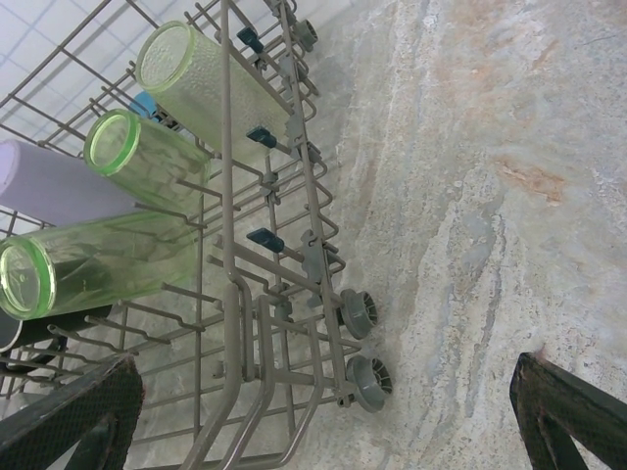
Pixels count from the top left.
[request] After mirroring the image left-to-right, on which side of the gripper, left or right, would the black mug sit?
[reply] Right
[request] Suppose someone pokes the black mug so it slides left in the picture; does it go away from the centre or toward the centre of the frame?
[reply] Away from the centre
